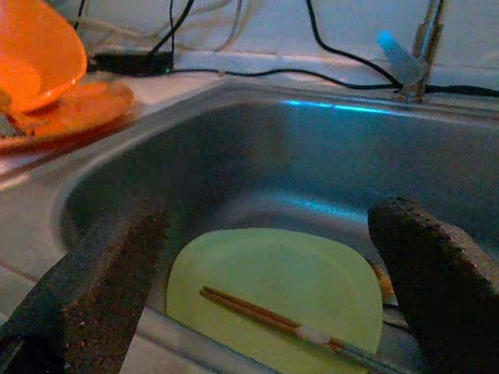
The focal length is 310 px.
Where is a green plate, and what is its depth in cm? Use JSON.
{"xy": [281, 288], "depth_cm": 33.4}
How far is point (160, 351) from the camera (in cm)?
11.0
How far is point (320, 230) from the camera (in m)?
0.438
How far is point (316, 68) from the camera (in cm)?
47.5
